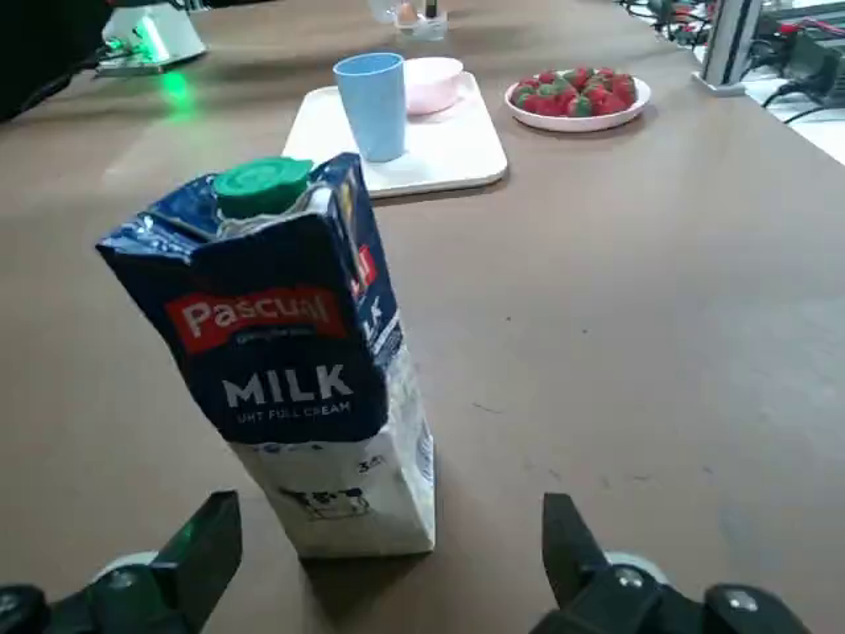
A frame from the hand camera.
Determine whether the green cap at <266, 185> is within 5.4 centimetres of the end-effector fingertips.
A) No B) Yes
A)
